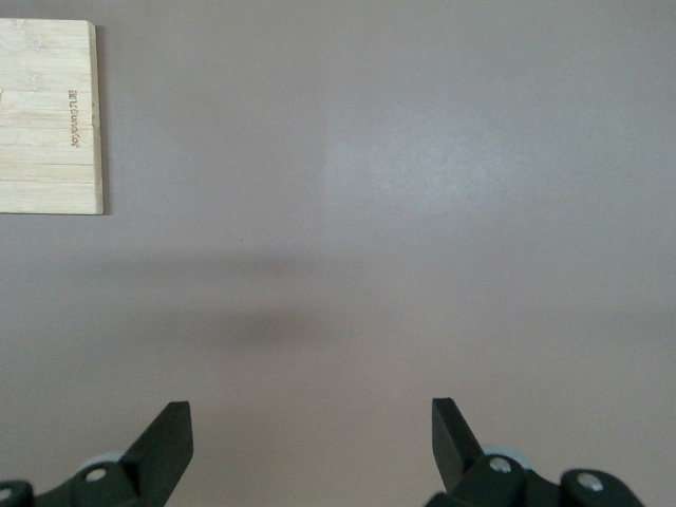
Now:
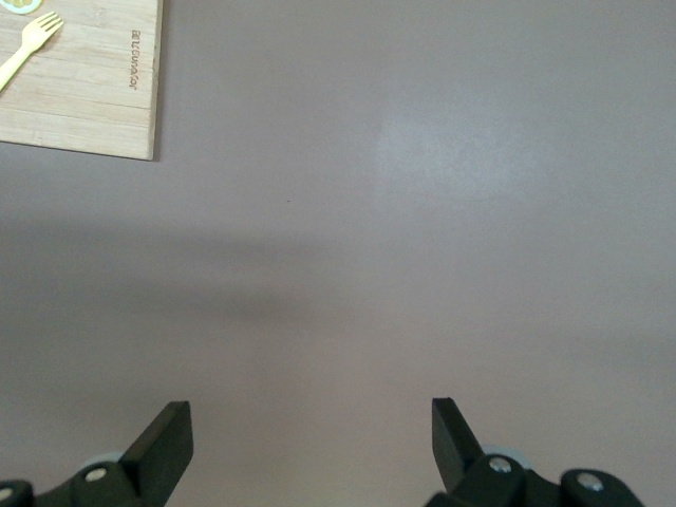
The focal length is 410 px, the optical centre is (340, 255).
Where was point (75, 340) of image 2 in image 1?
[45, 401]
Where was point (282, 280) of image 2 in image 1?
[245, 319]
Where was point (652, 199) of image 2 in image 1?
[609, 196]
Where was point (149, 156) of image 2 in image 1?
[98, 210]
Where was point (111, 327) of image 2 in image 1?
[80, 384]
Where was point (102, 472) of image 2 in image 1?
on the gripper
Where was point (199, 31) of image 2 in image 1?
[135, 83]
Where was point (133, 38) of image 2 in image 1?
[70, 98]
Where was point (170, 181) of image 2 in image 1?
[123, 232]
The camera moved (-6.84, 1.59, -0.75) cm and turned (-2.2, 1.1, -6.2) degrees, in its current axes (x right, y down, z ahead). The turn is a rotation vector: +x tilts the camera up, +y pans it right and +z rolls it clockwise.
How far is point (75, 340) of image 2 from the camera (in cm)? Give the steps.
Match in image 1: (45, 401)
Lens distortion: small
With the camera's turn undone = (45, 401) rotated by (2.2, -1.1, 6.2) degrees = (23, 352)
Disparity in x = 23 - 75 = -52 px
Pixels from centre = 23 - 340 = -317 px
Depth = (focal length * move right - pixels from centre * move ahead) / disparity = (410 * (-6.84) - (-317) * (-0.75)) / (-52) = (-2804.4 - 237.75) / (-52) = -3042.15 / (-52) = 58.5 cm
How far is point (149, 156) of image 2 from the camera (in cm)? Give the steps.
Match in image 1: (98, 210)
Lens distortion: small
With the camera's turn undone = (98, 210) rotated by (2.2, -1.1, 6.2) degrees = (93, 167)
Disparity in x = 93 - 149 = -56 px
Pixels from centre = 93 - 340 = -247 px
Depth = (focal length * move right - pixels from centre * move ahead) / disparity = (410 * (-6.84) - (-247) * (-0.75)) / (-56) = (-2804.4 - 185.25) / (-56) = -2989.65 / (-56) = 53.4 cm
